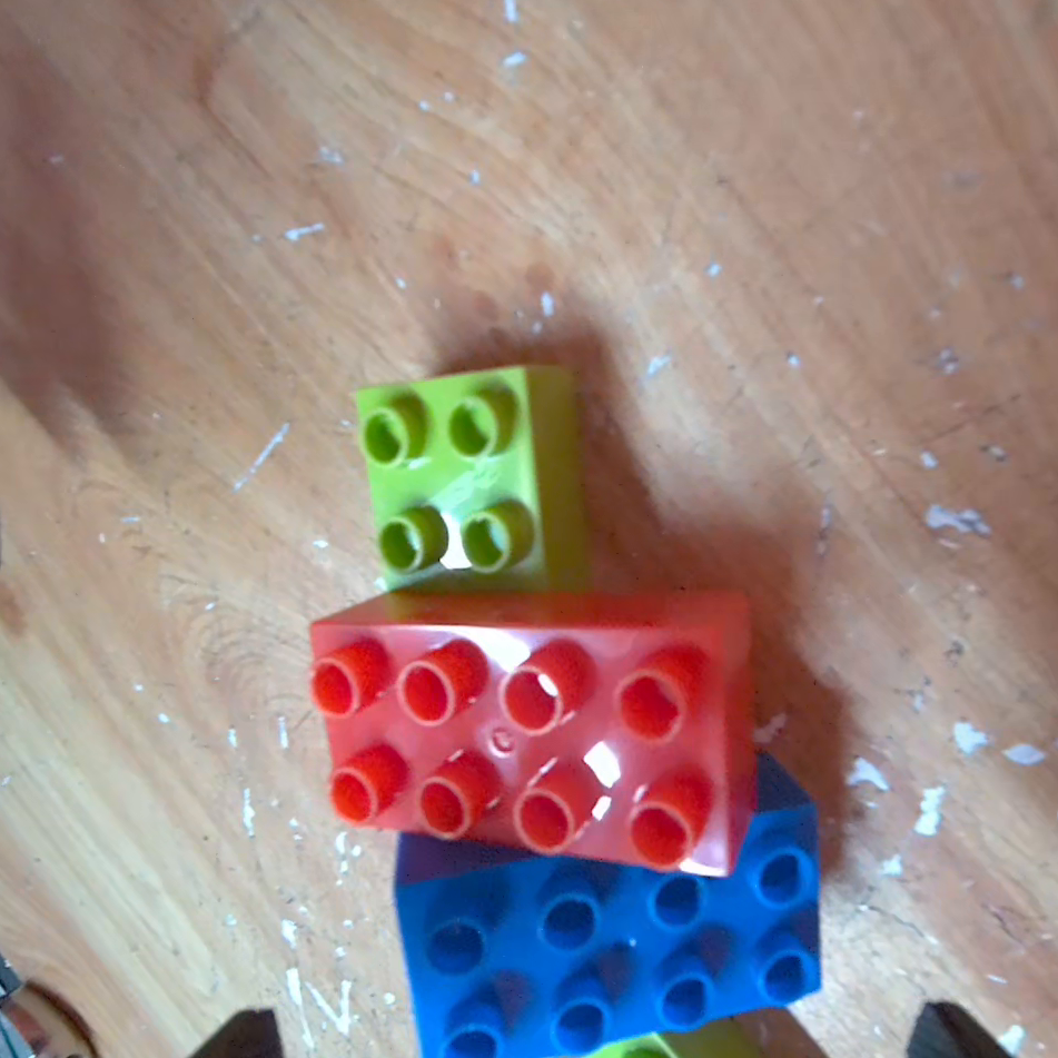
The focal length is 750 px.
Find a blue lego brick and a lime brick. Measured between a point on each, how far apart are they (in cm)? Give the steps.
Blue lego brick: pixel (565, 957), depth: about 11.1 cm
Lime brick: pixel (468, 442), depth: about 11.5 cm
Offset across the image: about 7.4 cm
Depth offset = 11.5 - 11.1 = 0.4 cm
Total distance = sqrt(offset across the image^2 + depth offset^2) = sqrt(7.4^2 + 0.4^2) = 7.4 cm
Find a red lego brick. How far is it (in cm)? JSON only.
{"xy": [527, 720], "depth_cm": 9.8}
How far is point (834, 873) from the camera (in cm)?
13.3
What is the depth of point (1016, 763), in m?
0.12
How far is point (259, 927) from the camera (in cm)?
19.7
